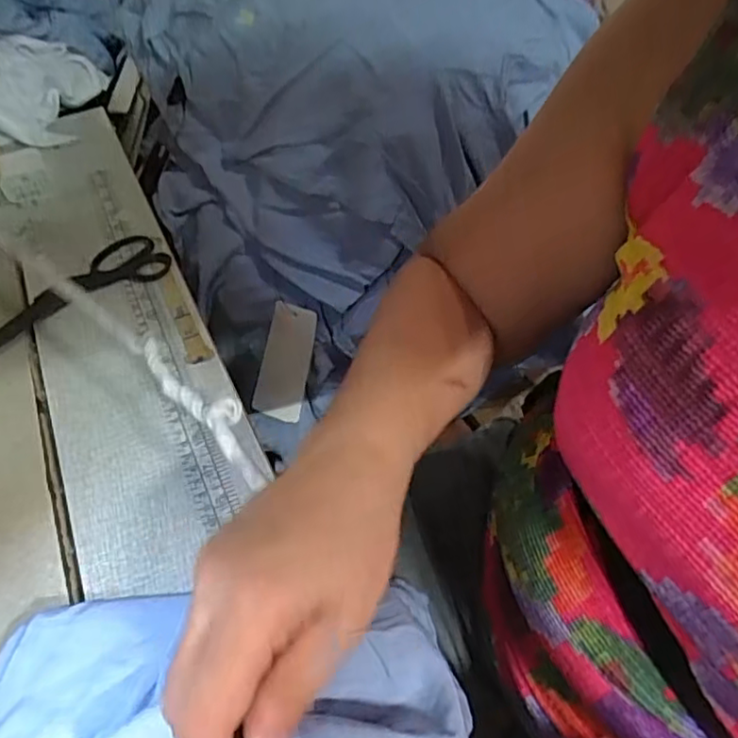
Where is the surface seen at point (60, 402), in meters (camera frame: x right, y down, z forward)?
(-0.201, 0.022, 0.413)

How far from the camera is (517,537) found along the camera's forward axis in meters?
0.369

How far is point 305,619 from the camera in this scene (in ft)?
0.685

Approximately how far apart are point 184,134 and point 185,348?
1.094 ft

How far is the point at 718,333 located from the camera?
236mm

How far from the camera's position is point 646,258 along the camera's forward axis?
0.266m

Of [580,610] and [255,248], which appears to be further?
[255,248]

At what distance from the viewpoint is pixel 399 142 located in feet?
1.828

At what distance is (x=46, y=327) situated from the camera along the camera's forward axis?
0.457 meters

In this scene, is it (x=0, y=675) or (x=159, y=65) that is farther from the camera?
(x=159, y=65)

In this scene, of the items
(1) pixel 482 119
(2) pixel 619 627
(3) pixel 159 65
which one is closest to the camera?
(2) pixel 619 627

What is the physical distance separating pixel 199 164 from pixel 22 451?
0.377 m

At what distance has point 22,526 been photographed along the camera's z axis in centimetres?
35.3

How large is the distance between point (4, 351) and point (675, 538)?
17.10 inches

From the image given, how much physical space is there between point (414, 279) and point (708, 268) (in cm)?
17.9

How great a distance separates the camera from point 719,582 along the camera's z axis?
24.6 centimetres

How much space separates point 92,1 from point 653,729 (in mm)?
973

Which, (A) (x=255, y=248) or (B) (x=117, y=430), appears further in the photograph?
(A) (x=255, y=248)

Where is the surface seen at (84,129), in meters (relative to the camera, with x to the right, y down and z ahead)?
(-0.297, -0.250, 0.660)

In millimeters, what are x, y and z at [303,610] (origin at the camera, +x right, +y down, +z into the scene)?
(-22, 79, 208)

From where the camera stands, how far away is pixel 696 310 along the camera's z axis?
0.245 metres

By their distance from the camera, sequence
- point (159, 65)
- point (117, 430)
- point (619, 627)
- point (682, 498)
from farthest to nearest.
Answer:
point (159, 65) → point (117, 430) → point (619, 627) → point (682, 498)

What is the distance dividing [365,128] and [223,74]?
18.3 cm
